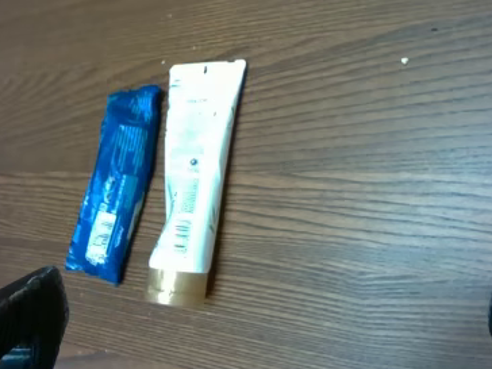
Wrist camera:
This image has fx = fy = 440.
the blue packet less than 21 inches from the end effector fingertips
(a) No
(b) Yes
(b)
Is the white tube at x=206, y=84 still farther away than 5.9 inches along the line the tool tip is pointing?
(a) No
(b) Yes
(b)
Estimate the left/right move needed to align the gripper with the white tube.
(a) 2.6 inches left
(b) 2.6 inches right
(a)
